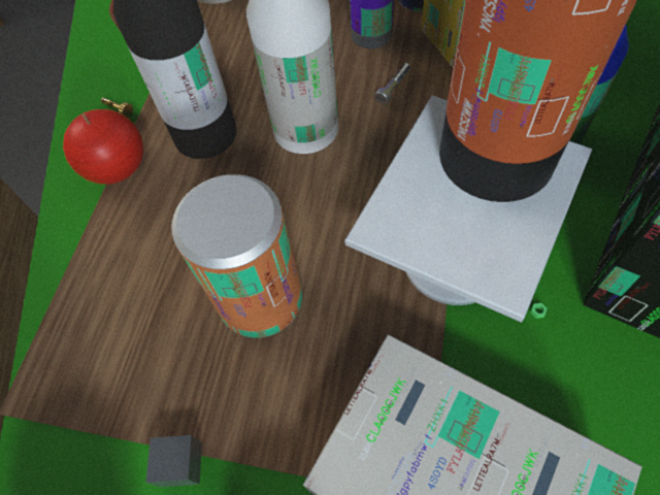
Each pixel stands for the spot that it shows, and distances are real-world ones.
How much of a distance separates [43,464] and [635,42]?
2.072 feet

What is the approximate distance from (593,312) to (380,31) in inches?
12.92

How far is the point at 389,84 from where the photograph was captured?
20.38 inches

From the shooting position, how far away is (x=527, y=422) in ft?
1.024

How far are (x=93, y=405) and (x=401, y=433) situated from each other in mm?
228

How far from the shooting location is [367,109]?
0.519 metres

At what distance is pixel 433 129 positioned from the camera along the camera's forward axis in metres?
0.383

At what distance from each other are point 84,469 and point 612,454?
1.098 ft

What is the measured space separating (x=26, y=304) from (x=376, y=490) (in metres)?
0.317

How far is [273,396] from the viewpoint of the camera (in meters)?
0.392

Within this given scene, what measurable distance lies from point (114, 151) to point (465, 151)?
0.288 m

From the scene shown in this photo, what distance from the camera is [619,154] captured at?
47.7cm

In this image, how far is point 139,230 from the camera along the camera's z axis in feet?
1.537

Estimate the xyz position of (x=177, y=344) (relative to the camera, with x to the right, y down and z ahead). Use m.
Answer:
(-0.115, 0.074, 0.416)

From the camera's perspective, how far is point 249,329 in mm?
395

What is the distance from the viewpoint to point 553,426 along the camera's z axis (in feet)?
1.018

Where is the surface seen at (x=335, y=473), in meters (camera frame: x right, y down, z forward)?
(0.003, 0.126, 0.305)

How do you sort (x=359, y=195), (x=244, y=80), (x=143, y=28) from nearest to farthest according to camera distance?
(x=143, y=28) → (x=359, y=195) → (x=244, y=80)

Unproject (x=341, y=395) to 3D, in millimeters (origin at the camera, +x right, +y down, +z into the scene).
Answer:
(8, 105, 389)

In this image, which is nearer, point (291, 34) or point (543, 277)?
point (291, 34)

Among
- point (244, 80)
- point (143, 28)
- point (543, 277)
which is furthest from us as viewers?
point (244, 80)

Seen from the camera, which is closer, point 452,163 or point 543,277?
point 452,163
